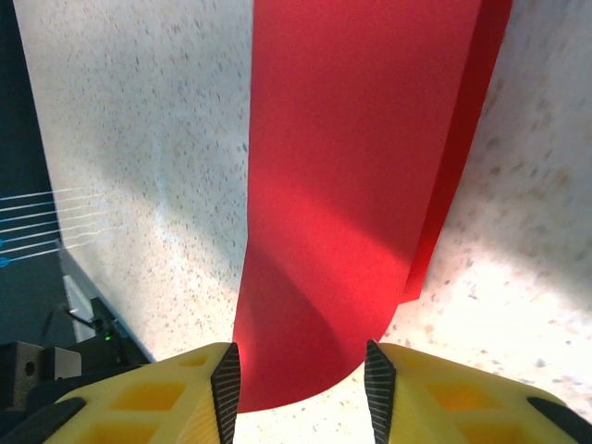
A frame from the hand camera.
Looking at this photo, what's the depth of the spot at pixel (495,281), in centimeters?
11.4 centimeters
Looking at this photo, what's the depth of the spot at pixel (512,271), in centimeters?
11.0 centimeters
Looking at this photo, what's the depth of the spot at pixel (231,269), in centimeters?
23.1 centimeters
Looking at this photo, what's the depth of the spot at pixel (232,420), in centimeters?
8.8 centimeters
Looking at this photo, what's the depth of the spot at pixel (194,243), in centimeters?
25.9 centimeters
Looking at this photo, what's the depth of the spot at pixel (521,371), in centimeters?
11.4 centimeters
